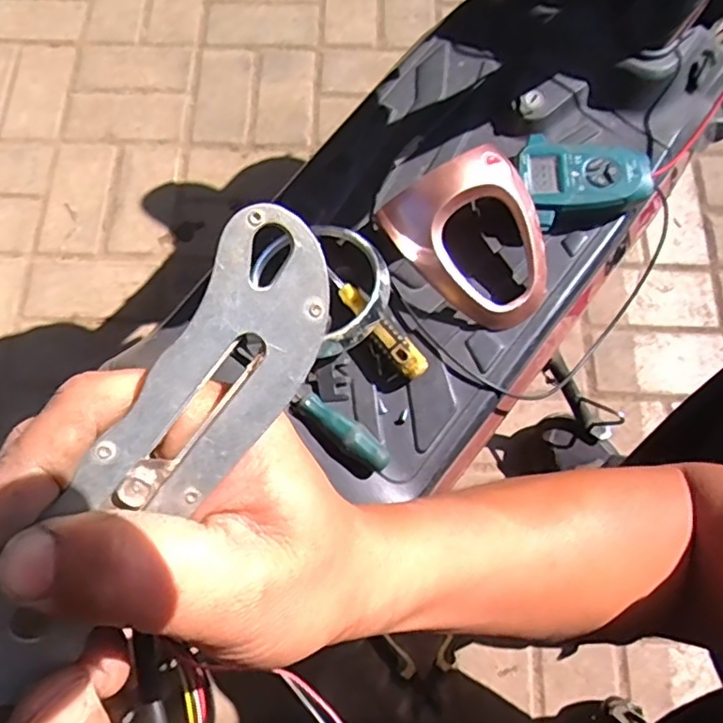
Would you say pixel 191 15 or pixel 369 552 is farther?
pixel 191 15

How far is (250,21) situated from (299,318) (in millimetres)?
1038

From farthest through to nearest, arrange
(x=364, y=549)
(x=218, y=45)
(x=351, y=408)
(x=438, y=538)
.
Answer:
(x=218, y=45) → (x=351, y=408) → (x=438, y=538) → (x=364, y=549)

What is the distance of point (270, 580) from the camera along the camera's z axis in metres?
0.147

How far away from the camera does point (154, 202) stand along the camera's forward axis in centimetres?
90.8

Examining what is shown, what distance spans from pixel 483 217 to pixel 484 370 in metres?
0.134

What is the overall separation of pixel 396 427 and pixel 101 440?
342mm

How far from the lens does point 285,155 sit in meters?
0.916

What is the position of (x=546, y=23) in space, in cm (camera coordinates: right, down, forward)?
(16.1, -29.6, 52.6)

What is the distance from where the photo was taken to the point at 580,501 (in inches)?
11.03

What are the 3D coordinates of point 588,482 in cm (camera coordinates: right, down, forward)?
(11.0, 5.9, 29.3)

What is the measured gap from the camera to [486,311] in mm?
478

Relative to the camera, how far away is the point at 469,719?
0.700 meters

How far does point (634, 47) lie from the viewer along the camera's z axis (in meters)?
0.503

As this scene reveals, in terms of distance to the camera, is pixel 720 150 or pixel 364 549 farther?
pixel 720 150

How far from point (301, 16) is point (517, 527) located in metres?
1.013

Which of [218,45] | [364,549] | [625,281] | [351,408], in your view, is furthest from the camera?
[218,45]

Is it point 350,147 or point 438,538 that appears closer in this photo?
point 438,538

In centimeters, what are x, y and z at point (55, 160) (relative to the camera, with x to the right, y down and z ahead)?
(-46.6, -30.7, 91.9)

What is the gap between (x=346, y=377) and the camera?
479 mm

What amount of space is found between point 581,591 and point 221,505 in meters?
0.182

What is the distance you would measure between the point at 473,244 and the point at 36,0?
0.961m

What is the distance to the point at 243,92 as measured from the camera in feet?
3.155
